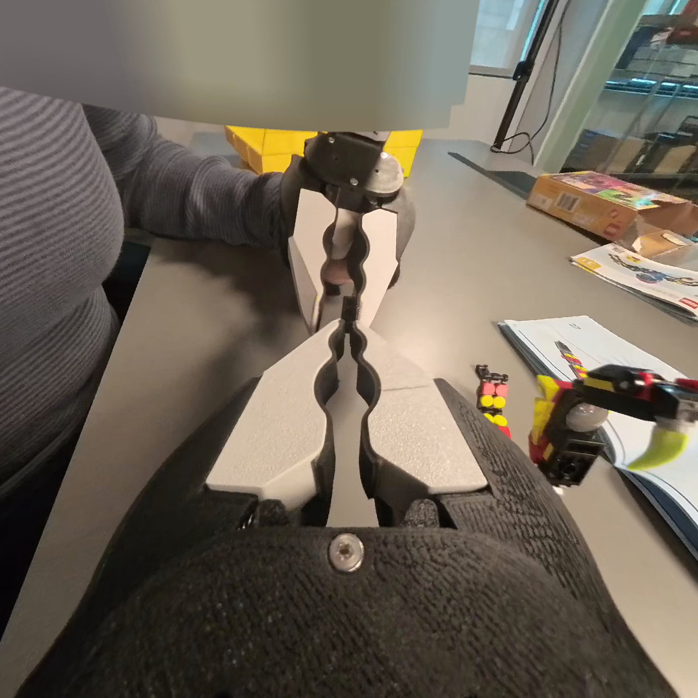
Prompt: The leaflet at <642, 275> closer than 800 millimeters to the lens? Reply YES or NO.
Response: YES

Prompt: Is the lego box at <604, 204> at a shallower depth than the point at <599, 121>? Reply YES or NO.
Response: YES

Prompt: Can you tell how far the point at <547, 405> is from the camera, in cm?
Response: Looks like 12.7 centimeters.

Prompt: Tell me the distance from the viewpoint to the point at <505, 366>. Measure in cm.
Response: Maybe 23.7 centimeters.

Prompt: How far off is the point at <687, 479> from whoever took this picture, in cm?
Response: Maybe 16.7 centimeters.

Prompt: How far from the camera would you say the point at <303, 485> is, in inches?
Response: Close to 2.7 inches.

